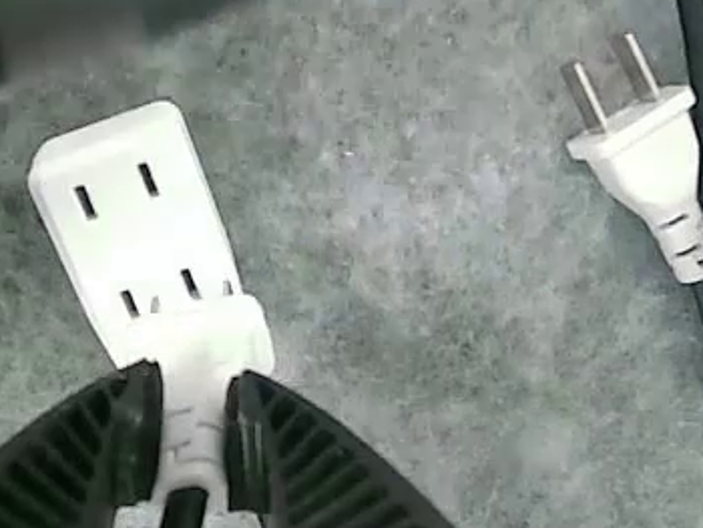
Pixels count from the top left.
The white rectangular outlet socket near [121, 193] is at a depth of 161 millimetres.
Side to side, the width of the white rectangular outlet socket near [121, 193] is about 30 millimetres.
